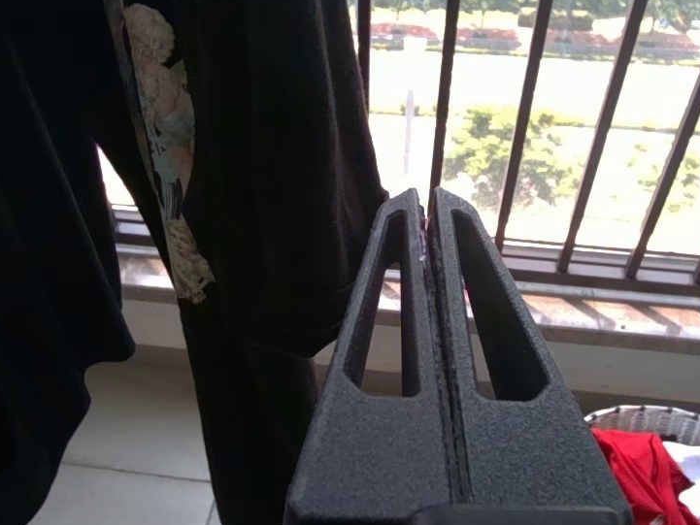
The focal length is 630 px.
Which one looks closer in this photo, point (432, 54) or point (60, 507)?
point (432, 54)

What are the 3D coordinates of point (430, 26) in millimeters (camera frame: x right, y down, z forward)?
(116, -344, 905)

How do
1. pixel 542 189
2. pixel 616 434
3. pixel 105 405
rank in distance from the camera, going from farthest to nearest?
pixel 105 405, pixel 542 189, pixel 616 434

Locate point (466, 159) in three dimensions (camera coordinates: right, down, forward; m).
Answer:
(0.196, -0.176, 1.066)

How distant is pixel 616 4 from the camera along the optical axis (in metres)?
0.84

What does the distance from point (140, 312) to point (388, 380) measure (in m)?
0.52

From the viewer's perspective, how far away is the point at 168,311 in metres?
1.25

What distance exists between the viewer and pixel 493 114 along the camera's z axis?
99.5 centimetres

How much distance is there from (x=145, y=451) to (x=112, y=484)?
0.08m

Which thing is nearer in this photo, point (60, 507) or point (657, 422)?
point (657, 422)

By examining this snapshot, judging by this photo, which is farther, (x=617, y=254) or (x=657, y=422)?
(x=617, y=254)

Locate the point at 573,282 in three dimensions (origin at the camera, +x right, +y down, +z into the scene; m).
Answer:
(0.410, 0.036, 1.160)

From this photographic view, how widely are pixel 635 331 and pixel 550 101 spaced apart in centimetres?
45.0

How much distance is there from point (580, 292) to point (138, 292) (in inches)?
32.65

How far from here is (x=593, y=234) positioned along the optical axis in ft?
3.80

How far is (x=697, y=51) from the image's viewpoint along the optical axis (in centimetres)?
87.6

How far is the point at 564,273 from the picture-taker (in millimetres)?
1152

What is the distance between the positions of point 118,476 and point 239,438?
0.83 metres

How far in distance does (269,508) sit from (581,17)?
745 mm

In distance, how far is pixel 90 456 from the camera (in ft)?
4.11

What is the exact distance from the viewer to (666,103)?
37.03 inches

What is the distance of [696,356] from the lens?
1139 millimetres

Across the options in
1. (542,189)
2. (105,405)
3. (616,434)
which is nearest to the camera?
(616,434)
